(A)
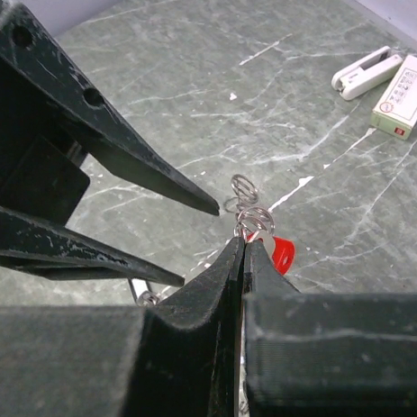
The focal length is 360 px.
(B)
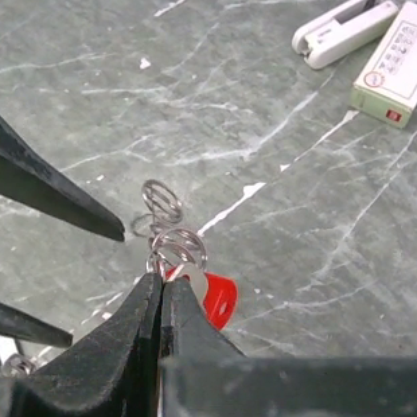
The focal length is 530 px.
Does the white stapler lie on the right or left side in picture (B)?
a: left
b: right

b: right

